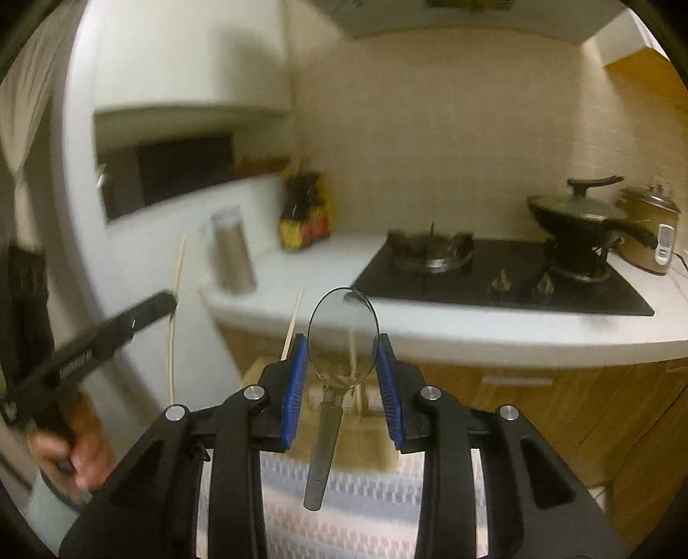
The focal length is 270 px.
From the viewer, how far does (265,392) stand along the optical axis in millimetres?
79

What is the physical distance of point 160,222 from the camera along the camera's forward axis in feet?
1.526

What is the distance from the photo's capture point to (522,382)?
0.362 meters

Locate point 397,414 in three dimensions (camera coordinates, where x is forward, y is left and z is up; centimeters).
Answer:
(7.4, -1.7, -4.2)

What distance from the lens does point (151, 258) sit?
1.490ft

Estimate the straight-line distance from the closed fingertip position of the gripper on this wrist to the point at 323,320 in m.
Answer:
0.021

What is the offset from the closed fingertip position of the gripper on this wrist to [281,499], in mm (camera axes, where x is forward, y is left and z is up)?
(138, 88, -271)

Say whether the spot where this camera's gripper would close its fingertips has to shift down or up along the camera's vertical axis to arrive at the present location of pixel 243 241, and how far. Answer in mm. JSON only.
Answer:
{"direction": "up", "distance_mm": 122}

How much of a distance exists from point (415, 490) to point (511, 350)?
251 millimetres

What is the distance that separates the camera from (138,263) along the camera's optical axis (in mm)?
423

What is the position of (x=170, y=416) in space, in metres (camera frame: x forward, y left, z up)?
(0.062, 0.055, -0.043)

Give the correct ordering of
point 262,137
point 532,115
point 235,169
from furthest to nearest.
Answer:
point 262,137 → point 235,169 → point 532,115

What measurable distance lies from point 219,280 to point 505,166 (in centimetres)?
93.7

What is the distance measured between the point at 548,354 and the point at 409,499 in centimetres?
30.1

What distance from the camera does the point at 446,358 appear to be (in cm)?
39.3

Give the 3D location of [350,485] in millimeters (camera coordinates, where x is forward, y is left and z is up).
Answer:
(282, -10, -281)

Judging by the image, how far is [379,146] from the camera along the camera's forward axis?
2.737ft

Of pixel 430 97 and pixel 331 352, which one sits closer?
pixel 331 352

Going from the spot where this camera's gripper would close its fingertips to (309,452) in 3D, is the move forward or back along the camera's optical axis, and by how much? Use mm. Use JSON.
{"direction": "forward", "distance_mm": 169}

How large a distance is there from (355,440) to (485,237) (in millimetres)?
817

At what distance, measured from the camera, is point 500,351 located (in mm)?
350

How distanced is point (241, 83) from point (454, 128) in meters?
0.694

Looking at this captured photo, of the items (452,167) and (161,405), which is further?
(452,167)

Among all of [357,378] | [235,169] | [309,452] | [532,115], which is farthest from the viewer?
[235,169]

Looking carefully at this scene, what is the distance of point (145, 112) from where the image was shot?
15.45 inches

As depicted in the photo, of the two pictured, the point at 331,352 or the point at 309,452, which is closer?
the point at 331,352

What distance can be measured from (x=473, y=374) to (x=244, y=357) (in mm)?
552
